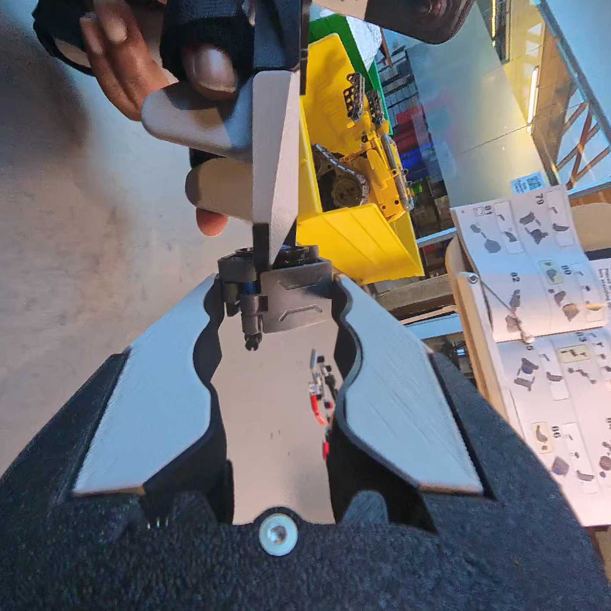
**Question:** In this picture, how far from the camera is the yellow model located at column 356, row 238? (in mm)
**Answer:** 406 millimeters.

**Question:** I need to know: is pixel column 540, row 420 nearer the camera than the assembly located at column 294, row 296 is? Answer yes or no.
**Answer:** No.

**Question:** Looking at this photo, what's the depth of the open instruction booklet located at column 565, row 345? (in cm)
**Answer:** 41.6 centimeters.

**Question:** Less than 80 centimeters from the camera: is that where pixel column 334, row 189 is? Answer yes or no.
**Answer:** Yes.

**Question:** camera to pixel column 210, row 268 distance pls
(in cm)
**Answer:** 25.2 centimeters.

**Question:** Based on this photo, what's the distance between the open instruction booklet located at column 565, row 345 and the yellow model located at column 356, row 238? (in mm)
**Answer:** 268 millimeters.

